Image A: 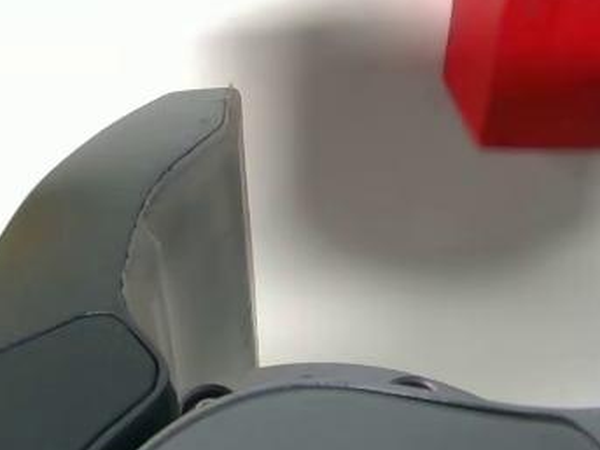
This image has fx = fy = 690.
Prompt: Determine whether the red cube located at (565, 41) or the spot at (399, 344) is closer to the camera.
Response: The red cube located at (565, 41).

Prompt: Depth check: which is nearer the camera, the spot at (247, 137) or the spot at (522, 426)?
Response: The spot at (522, 426).

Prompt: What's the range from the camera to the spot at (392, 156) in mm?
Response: 210 mm.

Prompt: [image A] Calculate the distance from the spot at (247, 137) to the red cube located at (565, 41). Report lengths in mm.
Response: 93 mm.

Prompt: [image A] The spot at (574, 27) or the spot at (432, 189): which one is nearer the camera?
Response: The spot at (574, 27).

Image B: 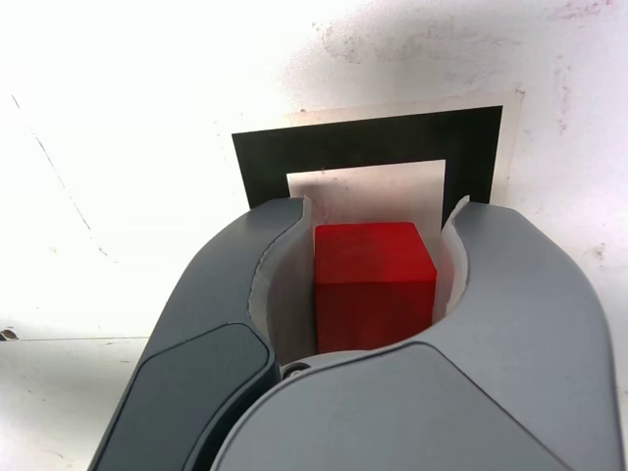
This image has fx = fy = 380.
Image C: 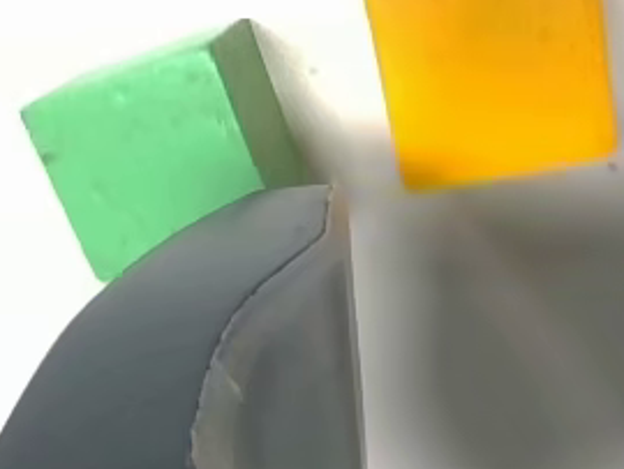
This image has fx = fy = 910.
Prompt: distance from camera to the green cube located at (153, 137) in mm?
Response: 172 mm.

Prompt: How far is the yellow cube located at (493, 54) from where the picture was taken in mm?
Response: 160 mm.

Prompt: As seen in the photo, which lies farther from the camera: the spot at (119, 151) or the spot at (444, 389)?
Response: The spot at (444, 389).

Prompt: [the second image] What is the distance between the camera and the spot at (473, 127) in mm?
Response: 136 mm.

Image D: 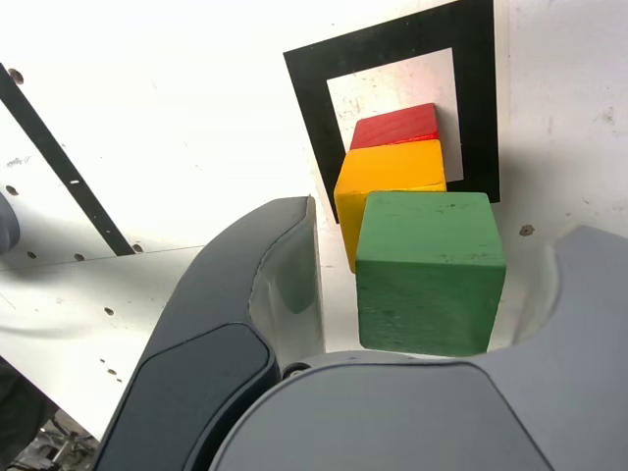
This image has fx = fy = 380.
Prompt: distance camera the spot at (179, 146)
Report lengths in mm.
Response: 238 mm.

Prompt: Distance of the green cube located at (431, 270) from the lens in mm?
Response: 105 mm.

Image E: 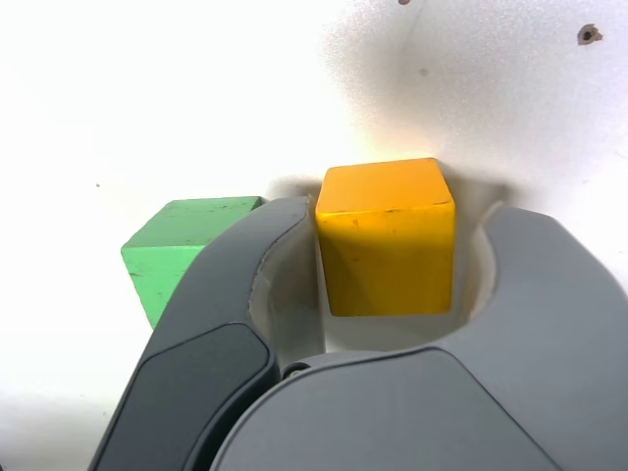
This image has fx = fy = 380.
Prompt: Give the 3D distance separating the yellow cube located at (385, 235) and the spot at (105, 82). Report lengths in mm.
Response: 117 mm.

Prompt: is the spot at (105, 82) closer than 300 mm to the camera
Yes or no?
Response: Yes.

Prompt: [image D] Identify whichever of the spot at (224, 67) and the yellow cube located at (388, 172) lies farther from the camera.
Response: The spot at (224, 67).

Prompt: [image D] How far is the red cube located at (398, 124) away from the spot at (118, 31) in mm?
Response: 156 mm.

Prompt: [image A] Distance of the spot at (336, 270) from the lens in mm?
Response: 235 mm.

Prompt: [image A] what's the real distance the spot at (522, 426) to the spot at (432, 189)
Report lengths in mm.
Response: 162 mm.

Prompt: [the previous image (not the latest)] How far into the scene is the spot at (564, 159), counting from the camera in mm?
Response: 195 mm.

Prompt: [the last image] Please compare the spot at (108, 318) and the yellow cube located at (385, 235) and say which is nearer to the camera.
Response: The yellow cube located at (385, 235).

